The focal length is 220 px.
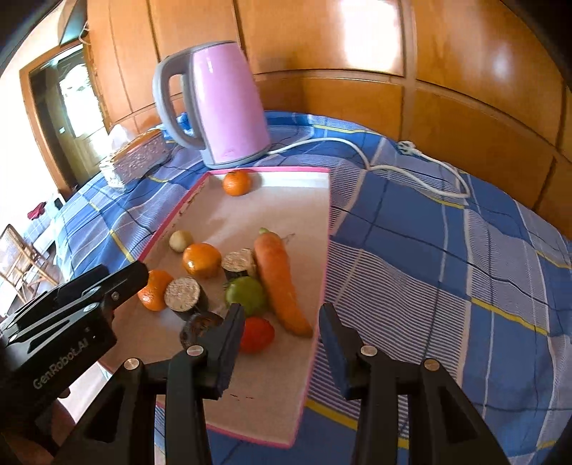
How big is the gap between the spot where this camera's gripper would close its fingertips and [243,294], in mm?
41

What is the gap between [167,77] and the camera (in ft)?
0.72

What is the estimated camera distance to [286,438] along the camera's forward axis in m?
0.10

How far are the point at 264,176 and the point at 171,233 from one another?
0.479 ft

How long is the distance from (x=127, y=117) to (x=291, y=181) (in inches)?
43.40

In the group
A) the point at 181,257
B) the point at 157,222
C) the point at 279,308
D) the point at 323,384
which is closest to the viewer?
the point at 323,384

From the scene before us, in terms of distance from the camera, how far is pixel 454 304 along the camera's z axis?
0.523ft

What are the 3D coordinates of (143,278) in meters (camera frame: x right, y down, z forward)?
(-0.088, 0.019, 0.119)

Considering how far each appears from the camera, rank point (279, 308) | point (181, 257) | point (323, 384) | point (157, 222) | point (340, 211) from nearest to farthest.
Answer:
point (323, 384)
point (279, 308)
point (181, 257)
point (340, 211)
point (157, 222)

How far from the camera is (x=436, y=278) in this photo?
182 millimetres

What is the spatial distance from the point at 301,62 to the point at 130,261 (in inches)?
19.52

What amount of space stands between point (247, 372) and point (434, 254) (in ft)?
0.72

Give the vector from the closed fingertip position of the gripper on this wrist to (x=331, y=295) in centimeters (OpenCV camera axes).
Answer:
(4.2, 0.3, 5.4)

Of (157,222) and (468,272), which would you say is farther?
(157,222)

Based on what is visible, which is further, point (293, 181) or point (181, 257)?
point (293, 181)

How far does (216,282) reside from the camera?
19.9 centimetres

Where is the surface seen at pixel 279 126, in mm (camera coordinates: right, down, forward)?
(-4, -293, 467)

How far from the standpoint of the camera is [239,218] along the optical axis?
263mm

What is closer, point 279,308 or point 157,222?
point 279,308

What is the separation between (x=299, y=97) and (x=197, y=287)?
46.4 cm

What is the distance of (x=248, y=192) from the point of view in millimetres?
298

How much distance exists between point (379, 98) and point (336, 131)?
123mm

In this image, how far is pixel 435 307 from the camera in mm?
162

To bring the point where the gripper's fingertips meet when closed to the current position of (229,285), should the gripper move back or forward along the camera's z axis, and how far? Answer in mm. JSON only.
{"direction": "forward", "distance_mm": 35}

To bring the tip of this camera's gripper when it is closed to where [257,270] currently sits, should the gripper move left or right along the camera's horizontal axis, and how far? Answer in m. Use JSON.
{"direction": "left", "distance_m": 0.021}

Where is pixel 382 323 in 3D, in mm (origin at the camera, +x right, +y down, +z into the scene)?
(84, 61, 161)

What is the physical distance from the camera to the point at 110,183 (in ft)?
1.36
